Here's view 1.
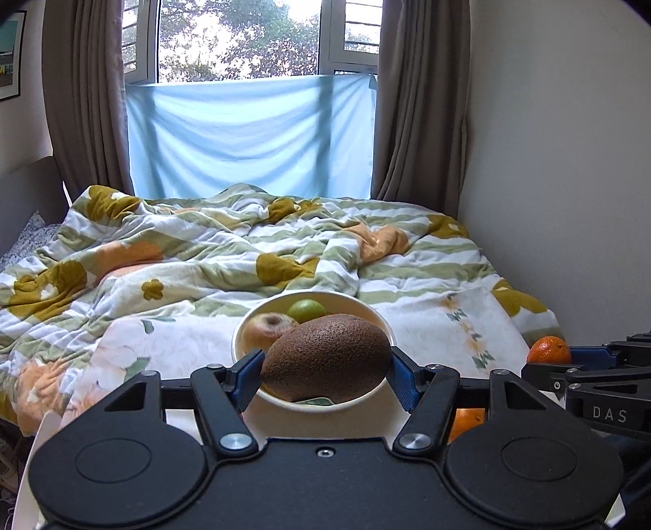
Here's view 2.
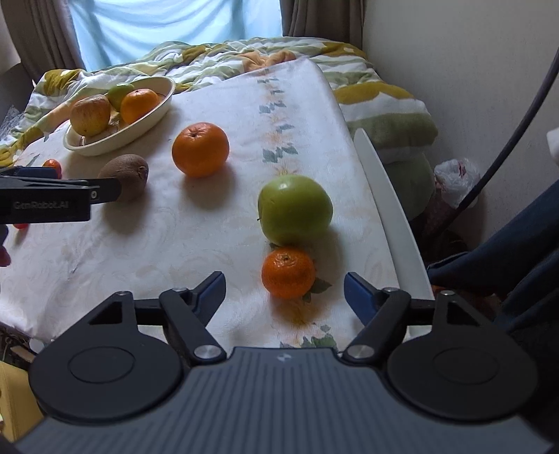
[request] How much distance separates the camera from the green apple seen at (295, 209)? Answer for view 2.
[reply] ~16.8 centimetres
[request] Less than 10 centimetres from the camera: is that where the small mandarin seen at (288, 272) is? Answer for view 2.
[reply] no
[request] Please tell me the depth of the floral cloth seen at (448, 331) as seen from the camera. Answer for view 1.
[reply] ~41.8 centimetres
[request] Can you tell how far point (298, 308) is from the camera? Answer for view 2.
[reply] ~16.5 centimetres
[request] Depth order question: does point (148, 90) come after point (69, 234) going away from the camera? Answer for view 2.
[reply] yes
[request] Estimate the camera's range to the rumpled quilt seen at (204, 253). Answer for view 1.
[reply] ~87.1 centimetres
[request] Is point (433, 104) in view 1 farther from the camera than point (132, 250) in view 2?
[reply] yes
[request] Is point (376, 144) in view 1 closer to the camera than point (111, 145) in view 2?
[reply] no
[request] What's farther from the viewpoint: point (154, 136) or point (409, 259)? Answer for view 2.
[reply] point (154, 136)
